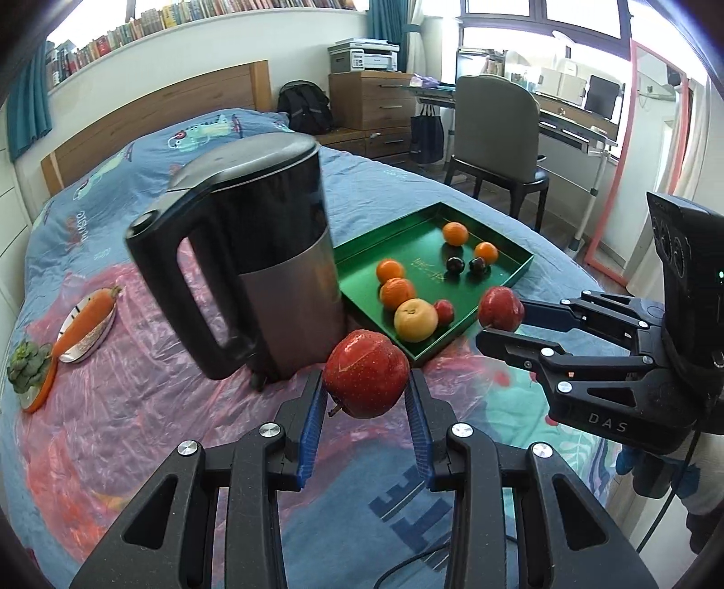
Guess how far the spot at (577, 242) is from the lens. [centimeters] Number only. 123.7
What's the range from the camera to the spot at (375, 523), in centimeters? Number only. 19.5
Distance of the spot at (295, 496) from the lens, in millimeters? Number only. 211
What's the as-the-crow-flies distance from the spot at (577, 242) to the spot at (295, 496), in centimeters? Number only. 175.9
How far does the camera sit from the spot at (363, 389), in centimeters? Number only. 10.0
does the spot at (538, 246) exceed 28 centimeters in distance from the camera Yes
